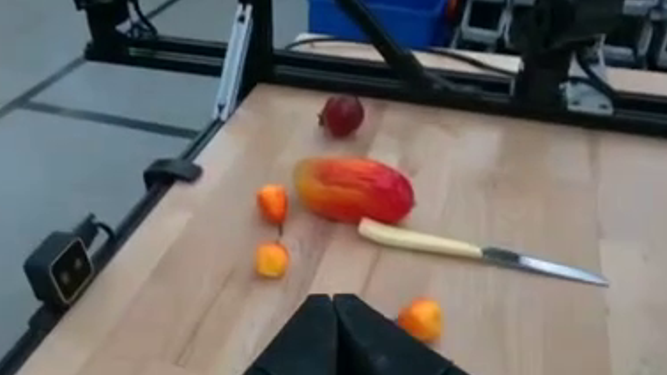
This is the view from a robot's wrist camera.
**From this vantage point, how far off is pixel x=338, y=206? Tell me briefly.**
Pixel x=338, y=206 sits about 539 mm away.

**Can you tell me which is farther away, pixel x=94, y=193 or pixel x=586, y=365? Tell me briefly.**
Pixel x=94, y=193 is more distant.

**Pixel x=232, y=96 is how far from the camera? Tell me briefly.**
Estimated at 726 mm.

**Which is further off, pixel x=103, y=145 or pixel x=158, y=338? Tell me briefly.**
Pixel x=103, y=145 is the farther one.

